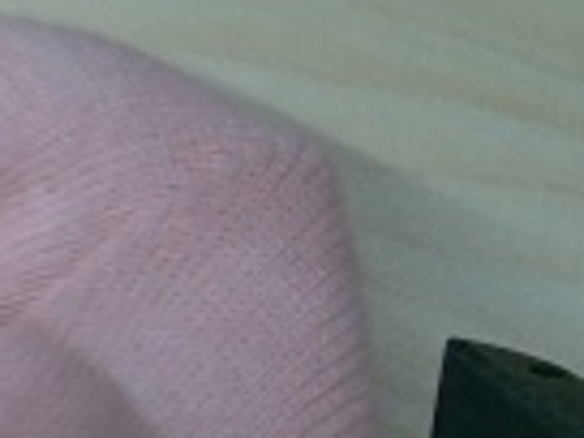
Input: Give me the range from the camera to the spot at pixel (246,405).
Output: Roughly 10.7 centimeters.
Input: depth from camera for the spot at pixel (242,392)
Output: The camera is 10.8 centimeters from the spot at pixel (242,392).
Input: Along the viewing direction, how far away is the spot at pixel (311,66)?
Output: The camera is 16.7 centimeters from the spot at pixel (311,66).
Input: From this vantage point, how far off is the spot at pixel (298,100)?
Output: Approximately 16.4 centimeters.
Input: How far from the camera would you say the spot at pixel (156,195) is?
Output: The camera is 13.1 centimeters from the spot at pixel (156,195).
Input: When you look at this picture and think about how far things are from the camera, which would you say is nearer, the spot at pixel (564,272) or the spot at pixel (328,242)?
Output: The spot at pixel (328,242) sits closer.
